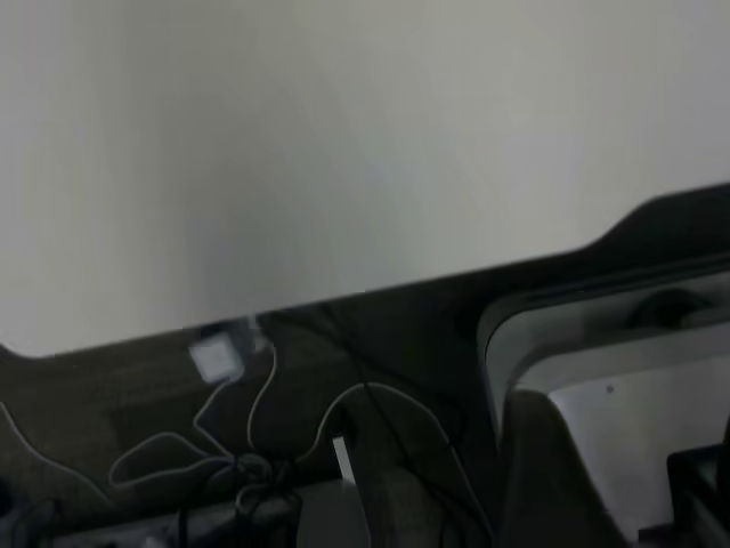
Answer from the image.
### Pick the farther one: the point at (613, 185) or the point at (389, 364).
The farther one is the point at (389, 364).

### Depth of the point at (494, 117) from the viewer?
455 millimetres or so.

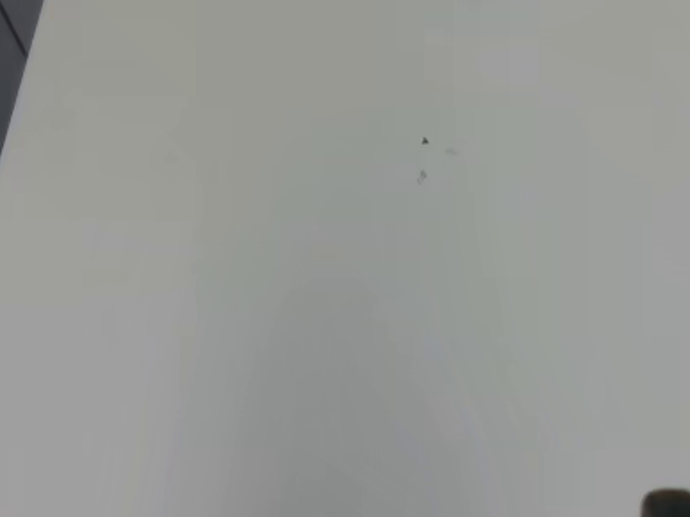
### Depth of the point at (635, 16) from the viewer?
596 millimetres or so.

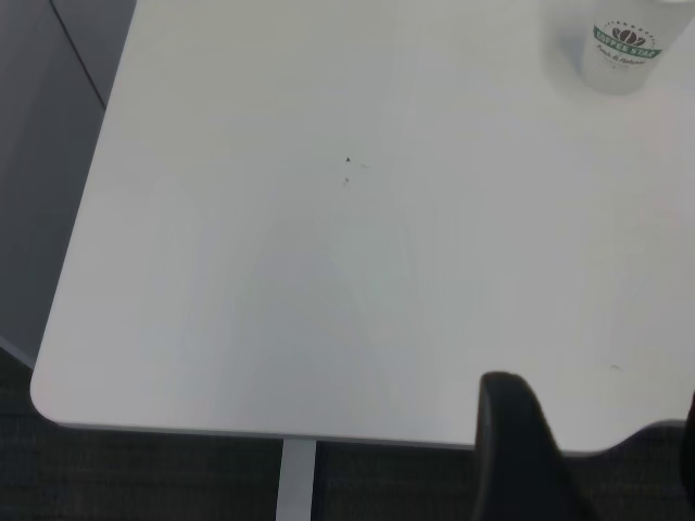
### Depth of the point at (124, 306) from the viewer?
513 millimetres or so.

